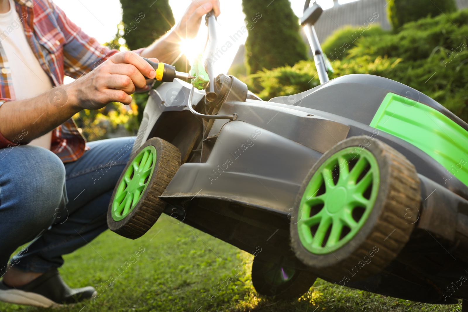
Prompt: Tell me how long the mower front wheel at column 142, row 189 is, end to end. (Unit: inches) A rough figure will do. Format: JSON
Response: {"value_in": 8}

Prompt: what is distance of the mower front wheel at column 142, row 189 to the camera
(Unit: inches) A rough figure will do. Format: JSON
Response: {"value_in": 39}

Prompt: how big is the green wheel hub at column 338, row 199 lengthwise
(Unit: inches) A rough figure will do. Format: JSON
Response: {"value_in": 6}

